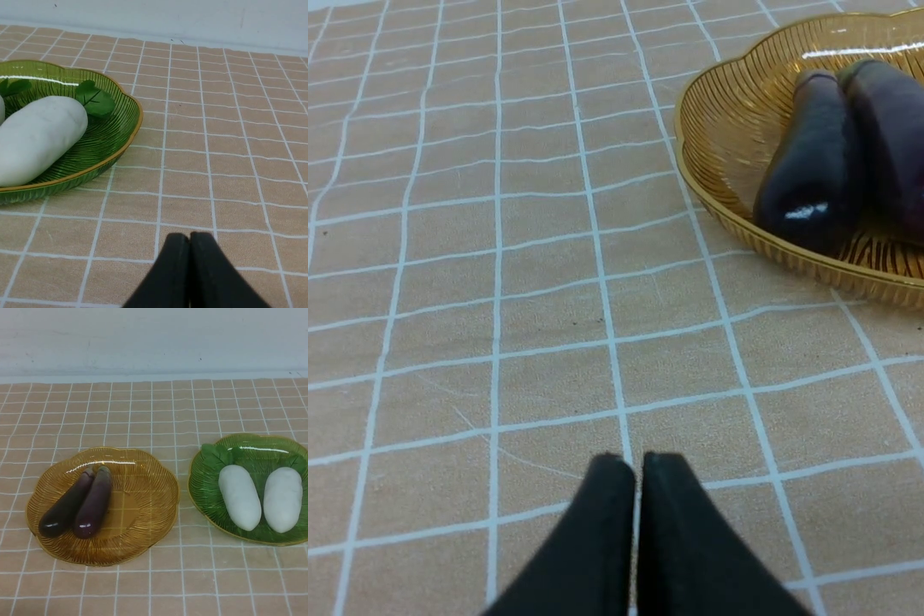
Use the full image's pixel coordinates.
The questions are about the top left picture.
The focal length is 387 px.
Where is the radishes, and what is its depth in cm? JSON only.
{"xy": [1, 132], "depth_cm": 33.4}
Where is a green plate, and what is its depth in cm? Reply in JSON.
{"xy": [100, 141], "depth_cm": 40.7}
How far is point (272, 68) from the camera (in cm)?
66.9
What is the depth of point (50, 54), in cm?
61.9
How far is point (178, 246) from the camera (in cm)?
10.3
